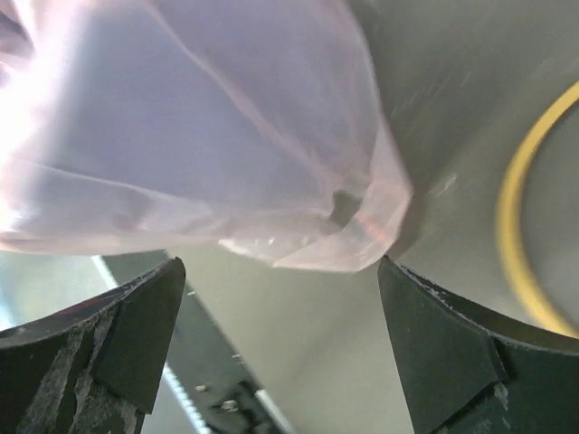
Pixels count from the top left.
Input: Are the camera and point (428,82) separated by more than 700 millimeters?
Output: nope
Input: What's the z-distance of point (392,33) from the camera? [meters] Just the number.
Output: 0.332
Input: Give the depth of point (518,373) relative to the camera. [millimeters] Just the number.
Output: 62
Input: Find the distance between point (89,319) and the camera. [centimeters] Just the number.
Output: 8.5
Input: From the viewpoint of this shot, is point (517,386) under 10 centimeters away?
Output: yep
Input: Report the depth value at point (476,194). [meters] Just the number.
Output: 0.301
